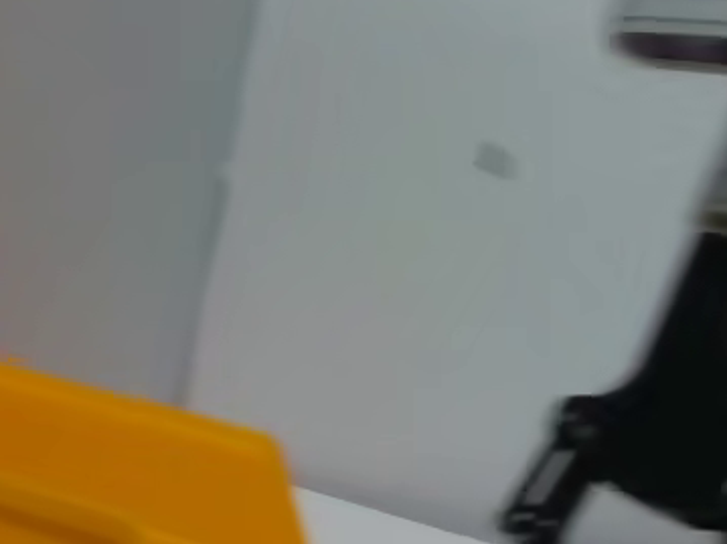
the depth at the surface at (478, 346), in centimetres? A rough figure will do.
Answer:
Estimated at 89 cm.
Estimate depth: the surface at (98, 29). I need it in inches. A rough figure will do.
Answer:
Depth: 28 in.
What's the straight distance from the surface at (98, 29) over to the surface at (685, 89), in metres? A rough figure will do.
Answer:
The distance is about 0.39 m.
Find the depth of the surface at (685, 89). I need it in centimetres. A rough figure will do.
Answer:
Around 83 cm.
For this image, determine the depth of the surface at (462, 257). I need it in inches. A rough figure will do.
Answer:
The camera is 35 in from the surface at (462, 257).
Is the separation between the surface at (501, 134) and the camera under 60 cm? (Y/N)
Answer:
N
